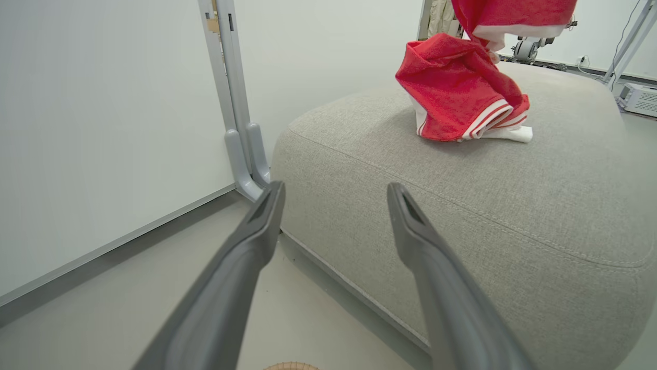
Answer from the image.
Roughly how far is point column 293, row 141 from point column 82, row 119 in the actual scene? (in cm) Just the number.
38.5

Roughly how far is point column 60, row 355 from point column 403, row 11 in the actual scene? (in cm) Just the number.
146.0

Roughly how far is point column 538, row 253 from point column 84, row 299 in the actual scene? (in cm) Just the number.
79.6

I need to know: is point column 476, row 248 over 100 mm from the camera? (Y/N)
Y

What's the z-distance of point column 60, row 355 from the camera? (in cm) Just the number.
43.3

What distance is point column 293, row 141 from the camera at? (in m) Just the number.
0.444

